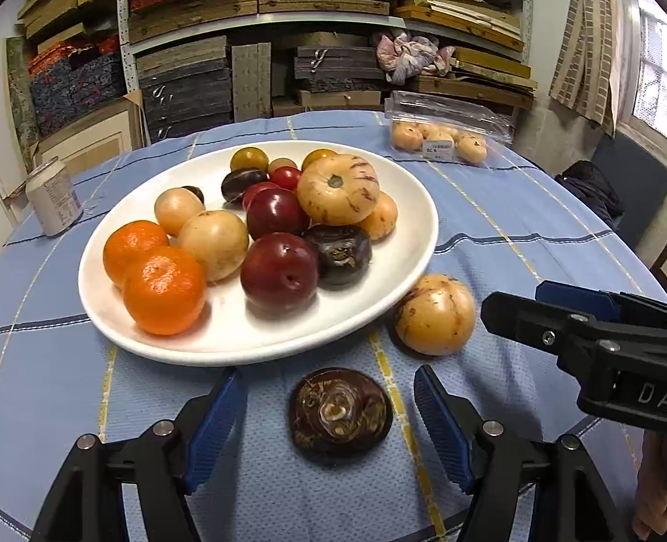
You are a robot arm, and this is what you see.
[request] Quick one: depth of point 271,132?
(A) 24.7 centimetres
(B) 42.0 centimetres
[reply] (B) 42.0 centimetres
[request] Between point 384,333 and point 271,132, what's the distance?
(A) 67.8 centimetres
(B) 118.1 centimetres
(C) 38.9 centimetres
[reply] (C) 38.9 centimetres
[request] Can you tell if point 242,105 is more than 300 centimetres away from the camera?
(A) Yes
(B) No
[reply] (B) No
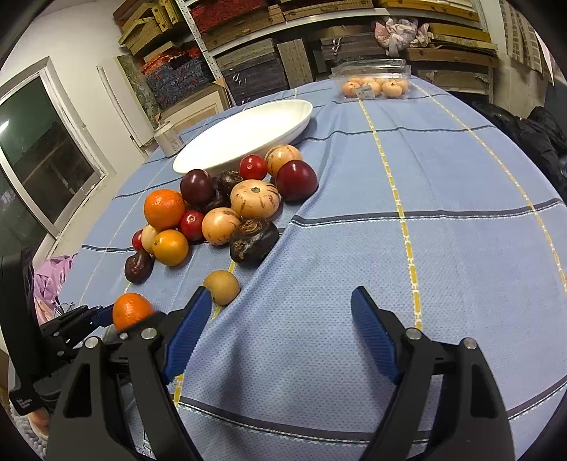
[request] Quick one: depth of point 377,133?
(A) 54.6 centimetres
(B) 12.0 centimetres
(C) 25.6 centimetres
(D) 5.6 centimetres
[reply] (C) 25.6 centimetres
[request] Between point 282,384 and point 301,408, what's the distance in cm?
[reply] 2.0 centimetres
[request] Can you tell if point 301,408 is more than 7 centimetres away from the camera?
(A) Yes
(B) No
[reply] (A) Yes
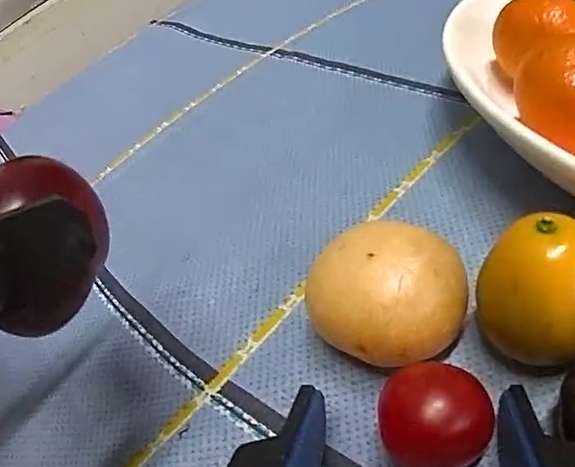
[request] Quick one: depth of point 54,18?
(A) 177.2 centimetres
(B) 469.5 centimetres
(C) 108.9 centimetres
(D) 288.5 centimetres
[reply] (C) 108.9 centimetres
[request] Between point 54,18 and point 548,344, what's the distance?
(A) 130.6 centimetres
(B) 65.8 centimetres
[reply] (A) 130.6 centimetres
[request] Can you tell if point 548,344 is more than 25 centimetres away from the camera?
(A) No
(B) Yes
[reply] (A) No
